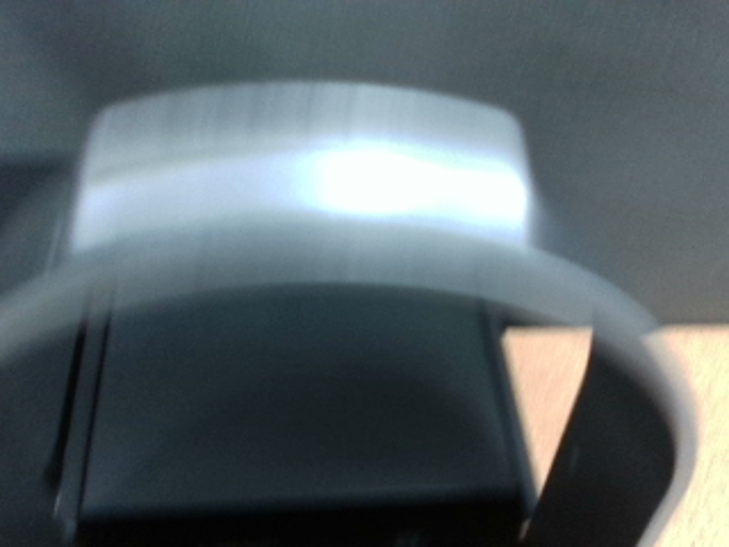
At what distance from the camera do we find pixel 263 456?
7.14 inches

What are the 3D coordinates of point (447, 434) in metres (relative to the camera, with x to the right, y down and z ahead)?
(0.019, 0.044, 0.189)

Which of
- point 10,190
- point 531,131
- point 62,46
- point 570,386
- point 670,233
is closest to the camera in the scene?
point 10,190

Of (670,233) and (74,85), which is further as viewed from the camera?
(670,233)

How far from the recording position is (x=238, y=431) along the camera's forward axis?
18.5 cm

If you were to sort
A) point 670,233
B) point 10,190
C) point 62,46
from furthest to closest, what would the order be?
1. point 670,233
2. point 62,46
3. point 10,190

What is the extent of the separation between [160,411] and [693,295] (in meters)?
0.438

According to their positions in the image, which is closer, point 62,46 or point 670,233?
point 62,46

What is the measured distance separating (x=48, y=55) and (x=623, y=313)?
43.0cm

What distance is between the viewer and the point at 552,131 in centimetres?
37.1

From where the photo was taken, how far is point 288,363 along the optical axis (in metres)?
0.197

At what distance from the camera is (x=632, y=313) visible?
0.547m

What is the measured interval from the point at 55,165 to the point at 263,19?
11.4 cm

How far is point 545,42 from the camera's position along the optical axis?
32.3 centimetres

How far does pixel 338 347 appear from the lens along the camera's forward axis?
0.201 meters

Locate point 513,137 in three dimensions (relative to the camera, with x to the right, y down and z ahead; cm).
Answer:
(7.5, -7.4, 38.2)

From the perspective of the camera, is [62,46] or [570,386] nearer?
[62,46]

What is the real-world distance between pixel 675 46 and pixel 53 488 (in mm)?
291

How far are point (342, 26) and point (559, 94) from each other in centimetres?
11.3

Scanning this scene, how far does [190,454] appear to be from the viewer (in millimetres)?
180

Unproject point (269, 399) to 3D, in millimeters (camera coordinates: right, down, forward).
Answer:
(-29, 35, 190)

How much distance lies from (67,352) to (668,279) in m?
0.412

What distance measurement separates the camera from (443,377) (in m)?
0.199
